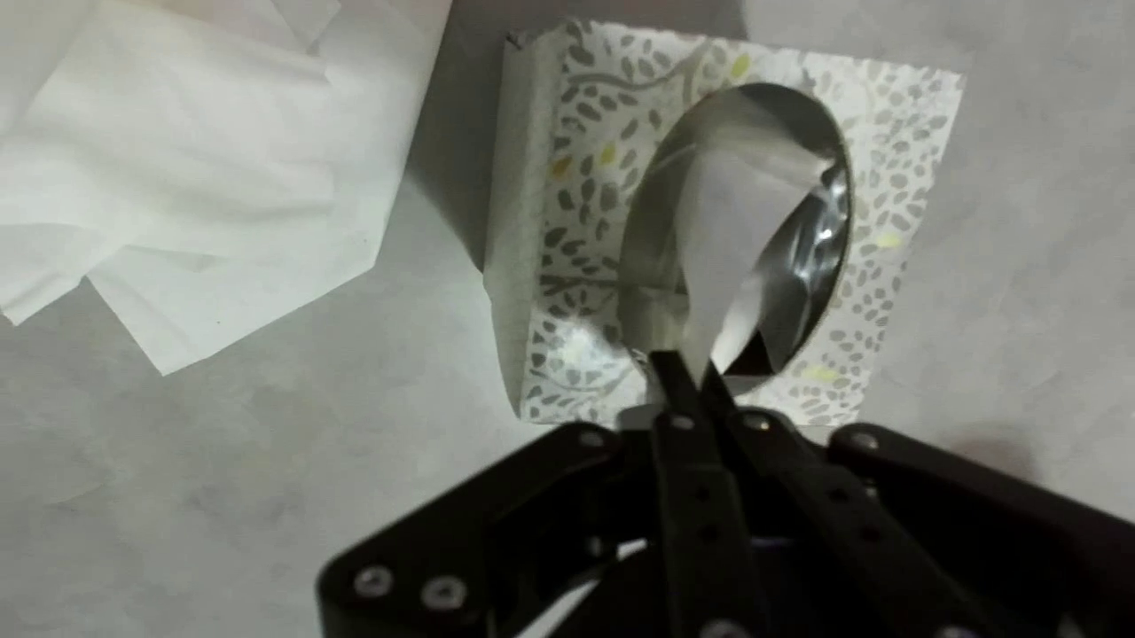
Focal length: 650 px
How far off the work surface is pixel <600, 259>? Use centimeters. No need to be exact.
Relative to the work surface, the height of pixel <600, 259> is 13 cm.
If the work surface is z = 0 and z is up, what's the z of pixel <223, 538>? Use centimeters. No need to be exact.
Measured up from the work surface, pixel <223, 538> is at 0 cm.
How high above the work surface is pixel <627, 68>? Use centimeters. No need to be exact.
Relative to the work surface, the height of pixel <627, 68> is 12 cm.
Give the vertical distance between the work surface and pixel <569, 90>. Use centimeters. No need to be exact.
Measured up from the work surface, pixel <569, 90> is at 12 cm.
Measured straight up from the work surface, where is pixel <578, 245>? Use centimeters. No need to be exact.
Relative to the work surface, the height of pixel <578, 245> is 12 cm.
